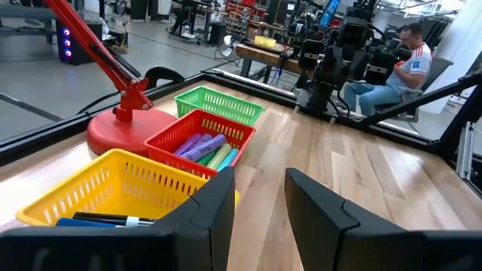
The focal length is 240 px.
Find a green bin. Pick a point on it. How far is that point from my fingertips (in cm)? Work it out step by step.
Where the fingertips would meet: at (265, 180), depth: about 11.0 cm
Green bin: at (218, 105), depth: about 53.8 cm
Ahead = object depth - fingertip depth = 53.8 - 11.0 = 42.8 cm
Right of the fingertips: about -6.2 cm
Down from the fingertips: about -8.9 cm
Total distance = sqrt(ahead^2 + right^2 + down^2) = sqrt(42.8^2 + (-6.2)^2 + (-8.9)^2) = 44.2 cm
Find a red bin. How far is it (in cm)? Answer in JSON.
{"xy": [169, 135], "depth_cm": 35.4}
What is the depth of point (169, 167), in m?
0.272
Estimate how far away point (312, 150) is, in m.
0.525
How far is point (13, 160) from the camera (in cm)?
30.0
